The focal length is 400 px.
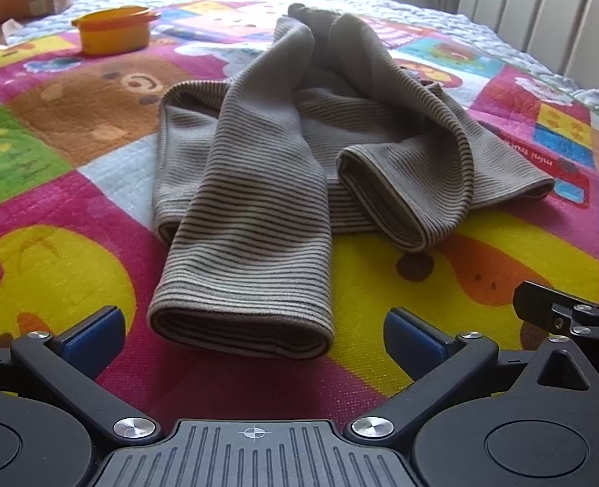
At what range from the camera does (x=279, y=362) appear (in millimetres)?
185

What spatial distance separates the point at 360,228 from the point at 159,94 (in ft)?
0.852

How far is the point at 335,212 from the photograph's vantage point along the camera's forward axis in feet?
0.844

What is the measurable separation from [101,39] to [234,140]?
16.94 inches

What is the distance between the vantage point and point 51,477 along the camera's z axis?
4.4 cm

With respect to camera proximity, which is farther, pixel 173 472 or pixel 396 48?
pixel 396 48

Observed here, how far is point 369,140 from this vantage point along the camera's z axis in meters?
0.345

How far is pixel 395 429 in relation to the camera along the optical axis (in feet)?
0.216

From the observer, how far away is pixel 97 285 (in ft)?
0.672

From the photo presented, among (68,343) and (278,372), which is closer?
(68,343)

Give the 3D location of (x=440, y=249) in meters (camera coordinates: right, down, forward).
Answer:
(0.091, 0.005, 0.252)

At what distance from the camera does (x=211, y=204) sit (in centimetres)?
21.4

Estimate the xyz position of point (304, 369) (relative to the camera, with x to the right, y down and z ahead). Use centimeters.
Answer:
(0.3, 5.9, 18.4)

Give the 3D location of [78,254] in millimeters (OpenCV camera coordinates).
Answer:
(-132, 8, 218)

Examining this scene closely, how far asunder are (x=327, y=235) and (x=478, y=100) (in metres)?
0.414

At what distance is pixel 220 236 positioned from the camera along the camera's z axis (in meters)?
0.208

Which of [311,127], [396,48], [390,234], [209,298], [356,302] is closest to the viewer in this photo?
[209,298]

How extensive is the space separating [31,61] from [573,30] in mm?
1147

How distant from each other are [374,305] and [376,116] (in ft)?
0.720

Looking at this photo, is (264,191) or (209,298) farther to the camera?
(264,191)

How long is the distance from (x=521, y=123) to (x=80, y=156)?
1.726 ft

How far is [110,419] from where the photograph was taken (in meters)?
0.062

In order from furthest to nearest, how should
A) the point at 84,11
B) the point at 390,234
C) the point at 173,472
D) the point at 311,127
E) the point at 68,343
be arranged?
the point at 84,11 > the point at 311,127 > the point at 390,234 > the point at 68,343 > the point at 173,472
